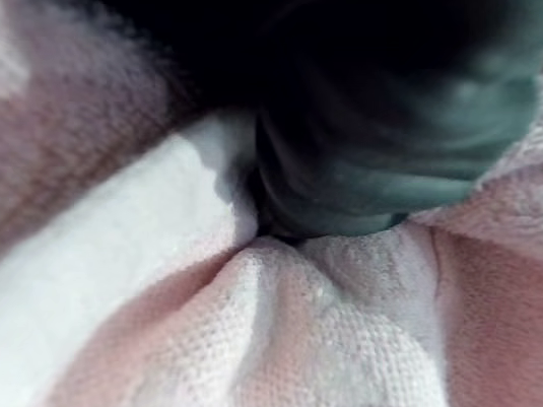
(1) Can you tell how far the spot at pixel (39, 251) is from the camera in millimetres?
Solution: 82 millimetres
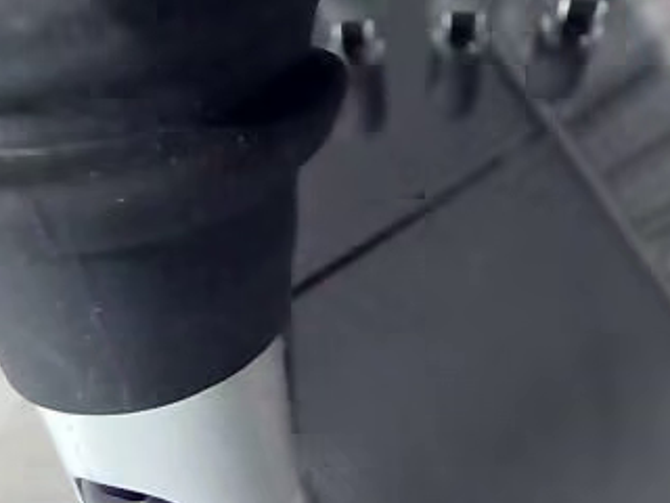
(2) Can you tell how far the spot at pixel (419, 336) is from the camera in millimetres?
Solution: 311 millimetres
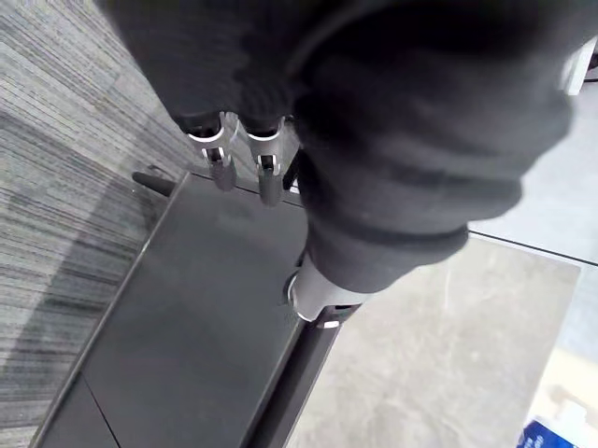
(3) Can you tell how far the spot at pixel (508, 167) is from the camera in millimetres?
Solution: 46 millimetres
